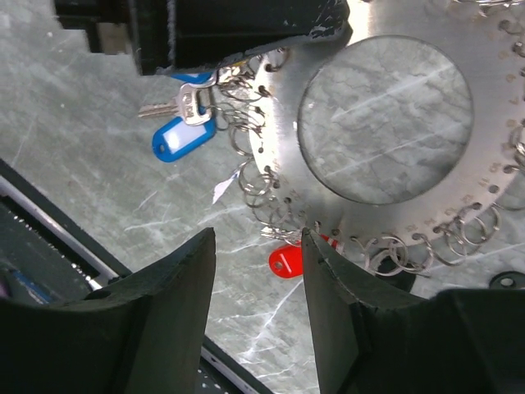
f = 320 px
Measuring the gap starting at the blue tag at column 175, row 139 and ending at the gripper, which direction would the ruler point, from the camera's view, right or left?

right

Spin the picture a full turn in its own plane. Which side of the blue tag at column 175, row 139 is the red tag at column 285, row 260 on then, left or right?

right

